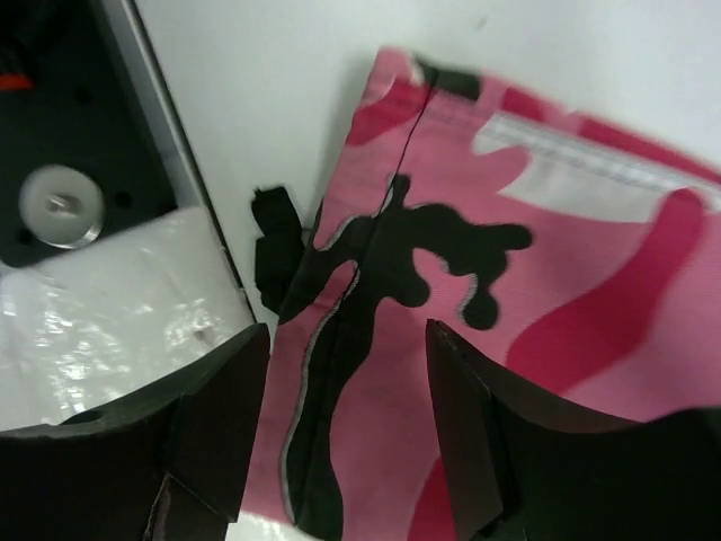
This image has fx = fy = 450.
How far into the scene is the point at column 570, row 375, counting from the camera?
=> approx. 15.9 centimetres
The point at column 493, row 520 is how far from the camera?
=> approx. 7.4 centimetres
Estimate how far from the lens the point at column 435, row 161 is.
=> approx. 16.1 centimetres
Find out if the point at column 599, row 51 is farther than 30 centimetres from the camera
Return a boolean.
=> false
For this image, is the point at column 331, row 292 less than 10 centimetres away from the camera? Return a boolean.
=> false
